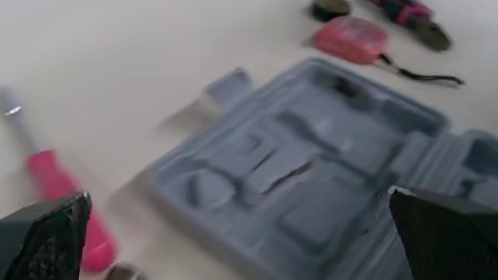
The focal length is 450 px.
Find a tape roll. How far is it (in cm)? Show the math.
Pixel: (328, 7)
Edges: (311, 8), (350, 8)
Apparent size = 350 - 311 = 39 px
Physical size ≈ 4.0 cm
Distance = focal length · physical size / apparent size = 450 · 4.0 / 39 = 46.2 cm
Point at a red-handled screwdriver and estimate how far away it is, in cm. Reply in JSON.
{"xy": [54, 182], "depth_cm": 23.4}
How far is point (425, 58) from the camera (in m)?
0.416
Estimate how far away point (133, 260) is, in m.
0.223
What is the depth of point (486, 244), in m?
0.069
